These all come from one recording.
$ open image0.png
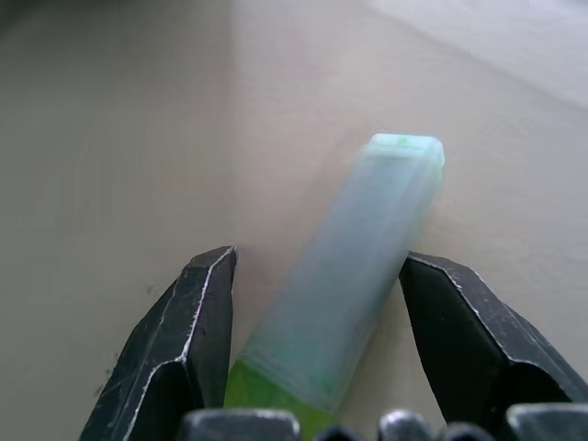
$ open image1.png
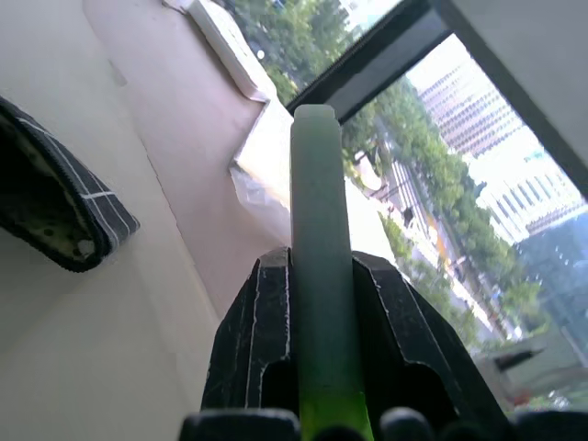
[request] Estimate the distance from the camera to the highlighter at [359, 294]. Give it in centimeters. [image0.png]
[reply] The camera is 8.8 centimetres from the highlighter at [359, 294].
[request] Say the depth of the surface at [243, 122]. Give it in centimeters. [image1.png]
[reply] The surface at [243, 122] sits about 51.6 centimetres away.
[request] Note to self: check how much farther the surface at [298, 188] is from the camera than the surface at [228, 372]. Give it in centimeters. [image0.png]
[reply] That's about 3.1 centimetres.
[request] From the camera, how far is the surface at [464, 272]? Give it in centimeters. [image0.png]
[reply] It's about 7.5 centimetres away.
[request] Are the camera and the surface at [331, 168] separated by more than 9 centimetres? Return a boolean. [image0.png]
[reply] true
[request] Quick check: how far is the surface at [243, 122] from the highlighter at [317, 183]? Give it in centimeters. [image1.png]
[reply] I'd say 44.4 centimetres.
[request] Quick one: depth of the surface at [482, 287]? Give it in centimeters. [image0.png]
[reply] I'd say 7.1 centimetres.
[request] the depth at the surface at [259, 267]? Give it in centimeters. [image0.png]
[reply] The surface at [259, 267] sits about 10.7 centimetres away.
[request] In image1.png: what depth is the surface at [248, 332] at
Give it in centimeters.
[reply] Around 6.5 centimetres.
